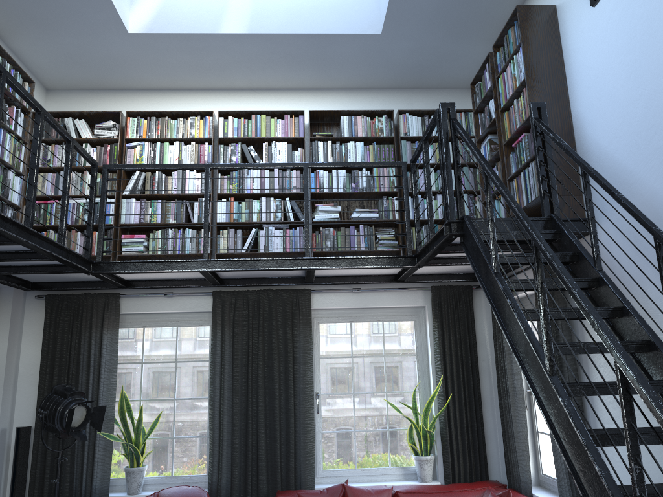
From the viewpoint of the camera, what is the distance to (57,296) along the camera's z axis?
5.35 metres

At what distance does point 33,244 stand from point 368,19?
3.35 metres

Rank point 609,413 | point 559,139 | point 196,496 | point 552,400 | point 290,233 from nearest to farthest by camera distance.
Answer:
point 609,413
point 552,400
point 559,139
point 196,496
point 290,233

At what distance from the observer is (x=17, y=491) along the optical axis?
189 inches

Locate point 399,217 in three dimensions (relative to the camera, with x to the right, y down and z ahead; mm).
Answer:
(651, -81, 5520)

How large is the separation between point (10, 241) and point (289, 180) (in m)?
2.63

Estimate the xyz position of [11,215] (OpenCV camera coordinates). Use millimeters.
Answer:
(-2609, -79, 4676)

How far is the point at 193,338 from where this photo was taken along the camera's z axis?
556 cm

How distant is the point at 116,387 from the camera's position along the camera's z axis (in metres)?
5.41

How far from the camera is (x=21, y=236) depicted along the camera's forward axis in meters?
3.47

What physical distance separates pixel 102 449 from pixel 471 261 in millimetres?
3695

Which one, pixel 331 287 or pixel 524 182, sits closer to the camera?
pixel 524 182

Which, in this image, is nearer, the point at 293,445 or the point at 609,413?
the point at 609,413

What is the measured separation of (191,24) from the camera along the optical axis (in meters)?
5.06

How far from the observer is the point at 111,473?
5.23 meters

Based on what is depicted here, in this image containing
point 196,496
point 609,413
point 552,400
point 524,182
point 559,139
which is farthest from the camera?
point 196,496

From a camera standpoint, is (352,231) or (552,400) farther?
(352,231)

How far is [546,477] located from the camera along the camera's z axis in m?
4.75

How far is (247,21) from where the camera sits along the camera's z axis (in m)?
5.10

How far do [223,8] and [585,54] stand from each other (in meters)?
3.07

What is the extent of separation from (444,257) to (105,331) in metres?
3.17

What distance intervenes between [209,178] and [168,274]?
3.32 feet

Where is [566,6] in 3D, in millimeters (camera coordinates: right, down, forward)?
(1644, -1529, 4008)
